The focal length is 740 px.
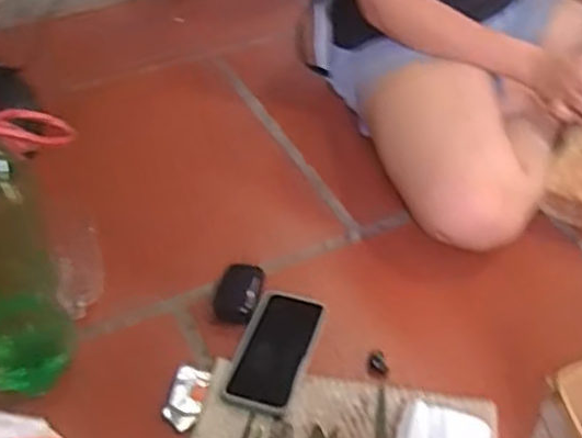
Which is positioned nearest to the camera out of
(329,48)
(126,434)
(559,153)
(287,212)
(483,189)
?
(126,434)

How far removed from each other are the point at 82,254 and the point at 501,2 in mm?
710

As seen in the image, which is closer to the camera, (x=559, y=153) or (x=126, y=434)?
(x=126, y=434)

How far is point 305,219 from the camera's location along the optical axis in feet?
3.394

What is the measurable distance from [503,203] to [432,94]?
176 mm

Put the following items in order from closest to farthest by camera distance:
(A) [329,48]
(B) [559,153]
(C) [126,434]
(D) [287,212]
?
(C) [126,434]
(B) [559,153]
(D) [287,212]
(A) [329,48]

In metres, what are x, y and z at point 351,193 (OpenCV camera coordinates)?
(0.087, -0.037, 1.065)

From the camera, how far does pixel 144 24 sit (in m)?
1.348

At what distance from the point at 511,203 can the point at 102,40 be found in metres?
0.819

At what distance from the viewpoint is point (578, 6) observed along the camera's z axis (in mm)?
1106

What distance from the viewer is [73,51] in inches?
51.58

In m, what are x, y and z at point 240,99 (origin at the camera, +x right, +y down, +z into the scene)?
(-0.081, -0.192, 1.181)

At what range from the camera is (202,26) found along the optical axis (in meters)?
1.354

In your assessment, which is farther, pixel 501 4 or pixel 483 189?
pixel 501 4

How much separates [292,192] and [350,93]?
0.612ft

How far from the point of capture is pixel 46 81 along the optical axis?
1.274m

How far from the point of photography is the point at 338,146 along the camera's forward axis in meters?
1.121

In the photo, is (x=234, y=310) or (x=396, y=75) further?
(x=396, y=75)

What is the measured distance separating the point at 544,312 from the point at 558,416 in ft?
0.815

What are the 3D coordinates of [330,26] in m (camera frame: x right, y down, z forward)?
(0.062, -0.301, 1.147)

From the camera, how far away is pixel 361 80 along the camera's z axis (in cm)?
108.0

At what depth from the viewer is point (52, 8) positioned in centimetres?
135.3

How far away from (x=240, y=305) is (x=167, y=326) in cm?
9.0
